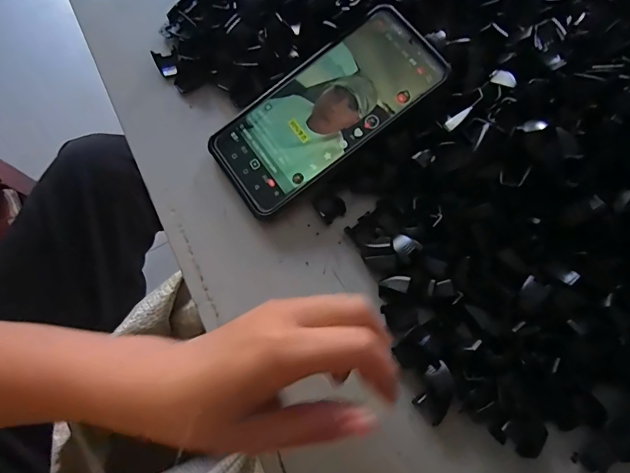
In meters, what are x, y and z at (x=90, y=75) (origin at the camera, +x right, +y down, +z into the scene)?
(-0.741, -0.534, 1.436)

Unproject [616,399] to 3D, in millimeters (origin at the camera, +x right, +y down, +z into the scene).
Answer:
(181, 98, 256)

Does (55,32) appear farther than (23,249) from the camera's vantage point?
Yes

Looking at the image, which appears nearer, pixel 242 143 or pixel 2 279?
pixel 242 143

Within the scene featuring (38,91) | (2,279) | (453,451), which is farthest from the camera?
(38,91)

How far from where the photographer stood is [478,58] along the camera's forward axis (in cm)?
29.8

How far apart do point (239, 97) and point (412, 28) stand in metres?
0.140

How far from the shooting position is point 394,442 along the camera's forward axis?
26.5cm

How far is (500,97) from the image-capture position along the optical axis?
0.914 ft

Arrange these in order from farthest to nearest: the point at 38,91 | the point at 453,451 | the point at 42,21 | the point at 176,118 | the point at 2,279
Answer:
the point at 38,91
the point at 42,21
the point at 2,279
the point at 176,118
the point at 453,451

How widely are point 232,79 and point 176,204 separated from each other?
0.358 feet

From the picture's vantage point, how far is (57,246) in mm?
466

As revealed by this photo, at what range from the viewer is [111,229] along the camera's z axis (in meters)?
0.479

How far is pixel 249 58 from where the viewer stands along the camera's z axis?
1.117 feet

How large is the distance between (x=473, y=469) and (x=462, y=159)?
7.56 inches

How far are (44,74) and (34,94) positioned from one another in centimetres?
9.2

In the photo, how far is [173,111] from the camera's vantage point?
1.121ft

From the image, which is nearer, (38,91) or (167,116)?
(167,116)

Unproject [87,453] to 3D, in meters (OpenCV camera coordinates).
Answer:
(-0.194, 0.185, 0.377)

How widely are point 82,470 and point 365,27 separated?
0.427 m

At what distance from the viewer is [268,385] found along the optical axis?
194 millimetres

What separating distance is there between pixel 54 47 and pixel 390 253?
1.513m

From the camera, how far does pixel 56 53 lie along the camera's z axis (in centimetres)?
138.0
